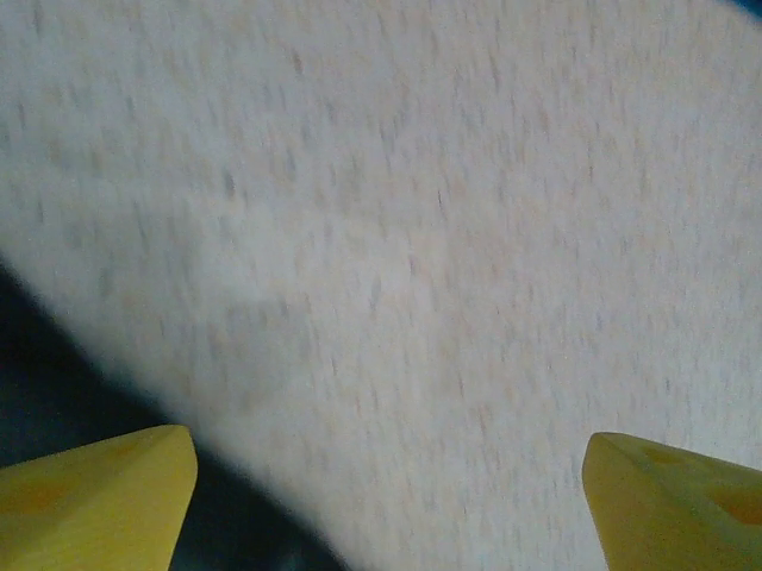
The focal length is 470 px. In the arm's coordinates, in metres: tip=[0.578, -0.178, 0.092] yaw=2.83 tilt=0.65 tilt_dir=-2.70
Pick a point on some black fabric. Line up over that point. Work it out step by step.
Black fabric: at (56, 405)
Where the gripper would land: (284, 376)
Offset right in the picture ≈ -0.066 m
Offset up in the picture ≈ -0.001 m
Picture right, in the arm's axes = (cos(yaw), sin(yaw)) = (cos(2.83), sin(2.83)) = (-0.952, 0.307)
Picture up, in the arm's axes = (-sin(yaw), cos(yaw)) = (-0.307, -0.952)
Move = offset right × picture right + offset up × picture up = -0.066 × (-0.952, 0.307) + (-0.001) × (-0.307, -0.952) = (0.063, -0.019) m
Goal = tip + move = (0.578, -0.178) + (0.063, -0.019) = (0.641, -0.197) m
Length of the move = √(0.063² + (-0.019)²) = 0.066 m
Lined up already (within 0.02 m)? 0.066 ≥ 0.02, so no
